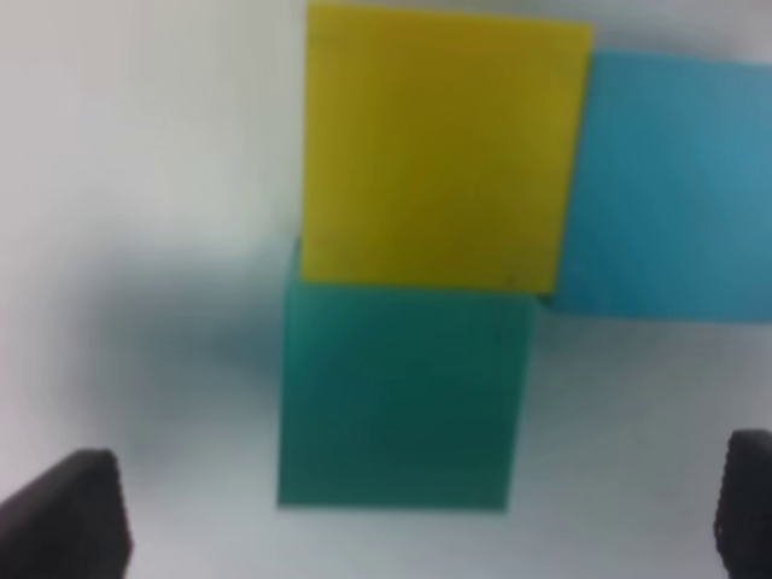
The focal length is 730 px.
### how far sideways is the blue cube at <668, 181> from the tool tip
Maybe 4 cm to the right.

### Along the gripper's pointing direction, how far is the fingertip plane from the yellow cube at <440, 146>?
1 cm.

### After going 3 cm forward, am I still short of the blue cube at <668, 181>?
No

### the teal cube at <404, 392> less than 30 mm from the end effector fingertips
Yes

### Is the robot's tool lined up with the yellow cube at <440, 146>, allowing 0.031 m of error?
No

